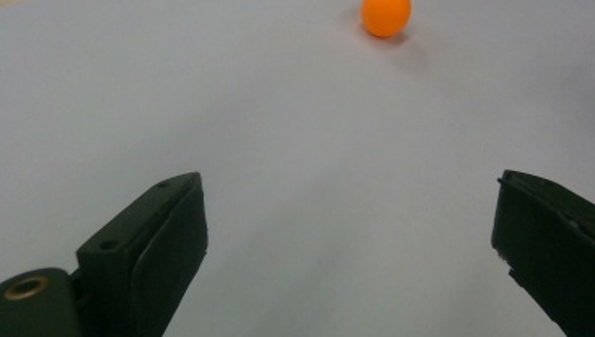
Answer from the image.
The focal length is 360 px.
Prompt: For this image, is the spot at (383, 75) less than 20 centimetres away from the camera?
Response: no

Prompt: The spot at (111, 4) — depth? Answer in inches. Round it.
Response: Approximately 11 inches.

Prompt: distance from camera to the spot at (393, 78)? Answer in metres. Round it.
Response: 0.26 metres.

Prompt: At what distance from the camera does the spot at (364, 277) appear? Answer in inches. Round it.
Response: Depth: 7 inches.

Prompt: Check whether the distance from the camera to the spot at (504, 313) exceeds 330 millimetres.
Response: no

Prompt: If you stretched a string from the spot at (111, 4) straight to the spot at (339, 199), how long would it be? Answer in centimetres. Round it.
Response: It's about 24 centimetres.

